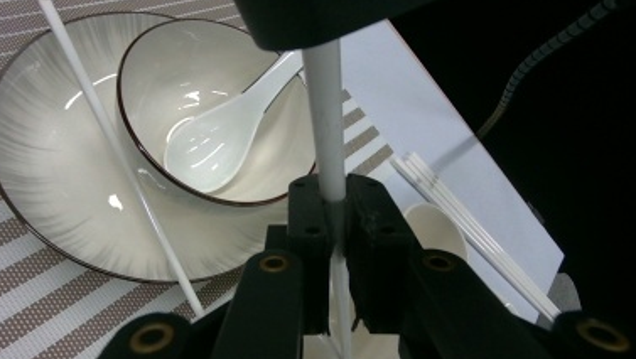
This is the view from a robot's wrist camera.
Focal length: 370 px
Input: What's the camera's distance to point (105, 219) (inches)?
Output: Maybe 7.9 in.
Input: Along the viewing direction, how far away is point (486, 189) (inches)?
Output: I'd estimate 16.4 in.
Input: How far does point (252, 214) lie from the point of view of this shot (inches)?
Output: Approximately 9.5 in.
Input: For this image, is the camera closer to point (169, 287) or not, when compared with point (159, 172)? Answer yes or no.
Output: No
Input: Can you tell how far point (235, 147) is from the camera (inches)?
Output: Point (235, 147) sits about 8.8 in away.
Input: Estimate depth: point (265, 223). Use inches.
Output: About 9.4 in from the camera.
